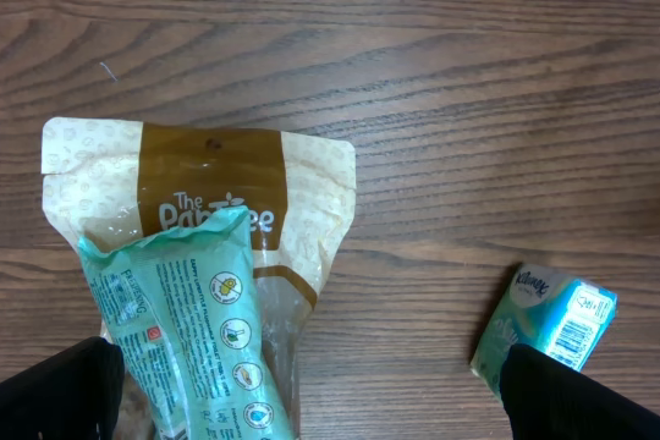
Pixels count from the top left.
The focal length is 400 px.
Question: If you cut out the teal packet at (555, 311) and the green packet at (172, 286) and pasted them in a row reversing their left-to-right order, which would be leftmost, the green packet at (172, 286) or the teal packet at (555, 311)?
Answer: The teal packet

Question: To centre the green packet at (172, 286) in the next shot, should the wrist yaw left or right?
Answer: Left

